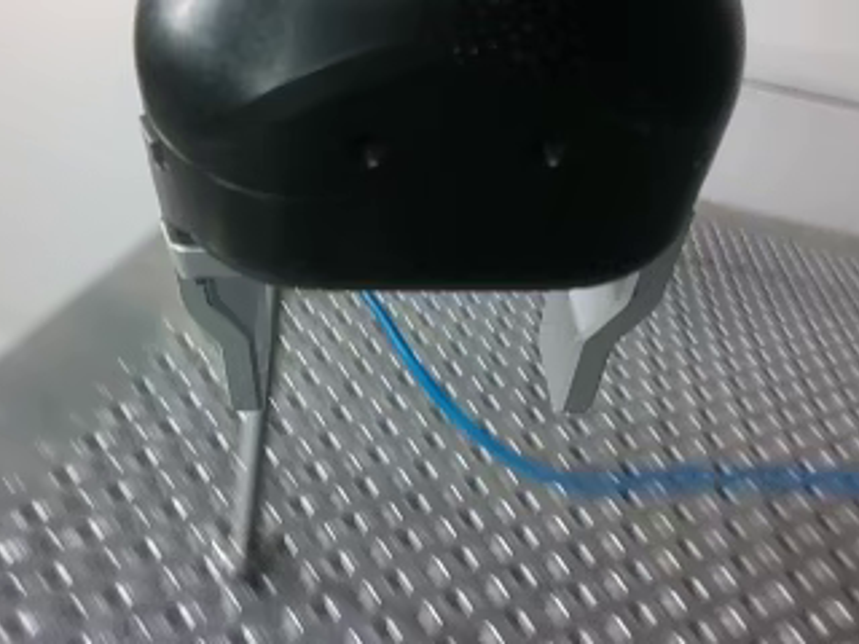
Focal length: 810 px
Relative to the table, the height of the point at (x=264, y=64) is 186 mm.
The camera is 205 mm above the table.
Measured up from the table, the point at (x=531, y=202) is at 176 mm.
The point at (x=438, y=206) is 174 mm above the table.
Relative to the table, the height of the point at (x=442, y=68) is 188 mm.
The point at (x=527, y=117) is 185 mm above the table.
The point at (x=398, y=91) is 186 mm above the table.
